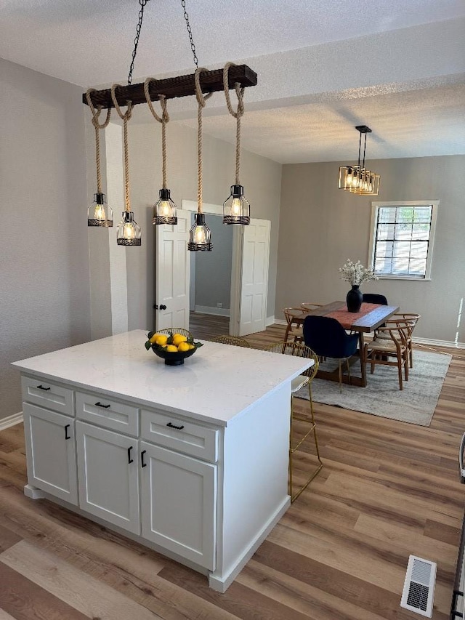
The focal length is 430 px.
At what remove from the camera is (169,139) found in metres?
5.16

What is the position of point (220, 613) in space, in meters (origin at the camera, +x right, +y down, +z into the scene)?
(-0.05, 1.35, 1.92)

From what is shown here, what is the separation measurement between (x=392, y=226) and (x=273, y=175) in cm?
228

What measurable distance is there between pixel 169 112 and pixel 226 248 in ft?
17.1

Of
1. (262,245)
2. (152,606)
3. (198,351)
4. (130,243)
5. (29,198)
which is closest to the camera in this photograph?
(152,606)

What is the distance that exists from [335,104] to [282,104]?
3.90ft

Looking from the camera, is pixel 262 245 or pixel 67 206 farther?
pixel 262 245

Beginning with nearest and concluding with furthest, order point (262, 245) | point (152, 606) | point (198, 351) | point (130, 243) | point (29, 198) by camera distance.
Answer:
point (152, 606) → point (130, 243) → point (198, 351) → point (29, 198) → point (262, 245)

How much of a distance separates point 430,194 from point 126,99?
243 inches

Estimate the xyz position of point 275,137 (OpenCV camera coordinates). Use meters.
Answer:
(0.59, -2.36, 5.89)

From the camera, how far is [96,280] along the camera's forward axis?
4273 millimetres

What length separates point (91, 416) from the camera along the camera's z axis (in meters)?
2.28

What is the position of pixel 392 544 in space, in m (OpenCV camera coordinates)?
(0.89, 1.31, 2.40)

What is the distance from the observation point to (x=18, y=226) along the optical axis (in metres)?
3.57

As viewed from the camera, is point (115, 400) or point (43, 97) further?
point (43, 97)

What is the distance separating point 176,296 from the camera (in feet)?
17.5

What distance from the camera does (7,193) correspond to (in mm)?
3467

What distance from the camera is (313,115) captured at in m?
4.72

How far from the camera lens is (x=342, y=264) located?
7762mm

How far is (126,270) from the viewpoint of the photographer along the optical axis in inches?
177

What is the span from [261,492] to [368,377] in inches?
132

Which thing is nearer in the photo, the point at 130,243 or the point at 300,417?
the point at 130,243

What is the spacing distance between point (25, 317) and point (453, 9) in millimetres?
3753
